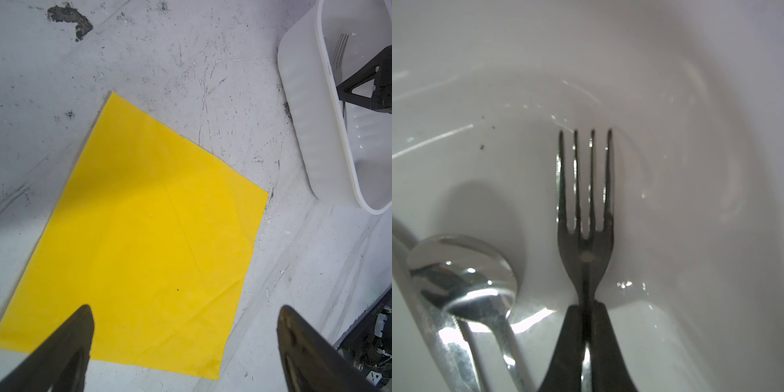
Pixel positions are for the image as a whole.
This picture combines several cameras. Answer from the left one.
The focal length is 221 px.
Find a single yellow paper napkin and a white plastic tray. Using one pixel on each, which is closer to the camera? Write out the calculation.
Single yellow paper napkin: pixel (145, 221), depth ~ 20.3 cm
White plastic tray: pixel (304, 112), depth ~ 27.5 cm
Compare the depths: 20.3 < 27.5
Closer: single yellow paper napkin
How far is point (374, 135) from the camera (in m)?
0.343
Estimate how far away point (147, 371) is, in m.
0.203
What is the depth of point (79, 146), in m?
0.182
